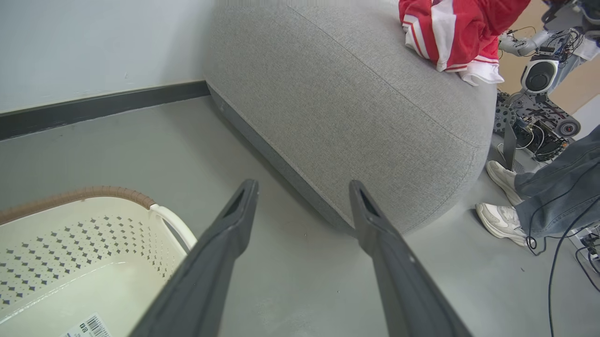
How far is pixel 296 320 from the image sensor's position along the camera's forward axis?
392mm

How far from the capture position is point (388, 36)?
35.6 cm

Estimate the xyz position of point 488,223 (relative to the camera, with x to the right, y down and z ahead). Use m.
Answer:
(0.654, 0.152, 0.769)

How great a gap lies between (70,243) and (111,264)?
0.078 metres

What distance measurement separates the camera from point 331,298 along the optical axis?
44.1 centimetres

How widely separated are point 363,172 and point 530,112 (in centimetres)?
212.6

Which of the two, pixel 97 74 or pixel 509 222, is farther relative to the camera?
pixel 509 222

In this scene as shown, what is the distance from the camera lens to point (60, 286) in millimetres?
275

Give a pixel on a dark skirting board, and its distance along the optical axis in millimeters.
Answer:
[93,108], 425 millimeters

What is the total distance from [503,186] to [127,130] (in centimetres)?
145.6

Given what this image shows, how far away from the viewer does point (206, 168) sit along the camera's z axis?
0.488 meters

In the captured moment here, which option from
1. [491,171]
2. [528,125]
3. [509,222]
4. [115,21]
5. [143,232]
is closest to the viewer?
[143,232]

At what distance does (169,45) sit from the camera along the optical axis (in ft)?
1.491

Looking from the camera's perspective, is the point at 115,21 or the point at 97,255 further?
the point at 115,21

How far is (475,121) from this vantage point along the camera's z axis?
0.324 metres

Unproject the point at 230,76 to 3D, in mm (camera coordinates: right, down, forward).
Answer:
(-135, -198, 431)

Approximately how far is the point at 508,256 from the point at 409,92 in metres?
0.807

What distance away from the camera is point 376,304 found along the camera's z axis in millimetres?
475
